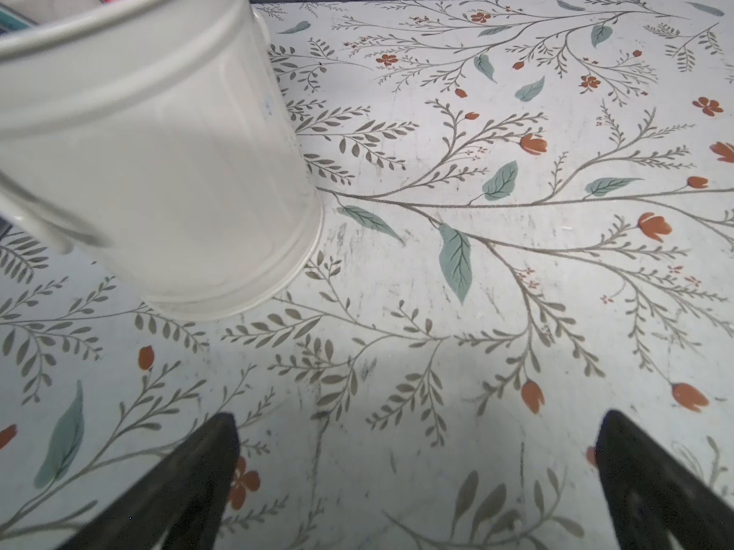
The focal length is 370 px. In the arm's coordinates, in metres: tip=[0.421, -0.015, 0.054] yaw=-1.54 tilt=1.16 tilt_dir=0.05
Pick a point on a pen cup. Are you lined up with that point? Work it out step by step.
Pen cup: pixel (105, 123)
Where the gripper would land if lowered vertically: (421, 459)
Error right in the picture ≈ -0.072 m
Error up in the picture ≈ 0.052 m
Picture right, in the arm's axes = (cos(yaw), sin(yaw)) = (cos(-1.54), sin(-1.54)) = (0.031, -1.000)
Picture up, in the arm's axes = (-sin(yaw), cos(yaw)) = (1.000, 0.031)
Move = error right * picture right + error up * picture up = -0.072 * (0.031, -1.000) + 0.052 * (1.000, 0.031) = (0.050, 0.074) m
Target = tip + move = (0.421, -0.015) + (0.050, 0.074) = (0.471, 0.059) m
Length of the move = sqrt(0.050^2 + 0.074^2) = 0.089 m
Lined up (within 0.02 m)? 0.089 >= 0.02, so no
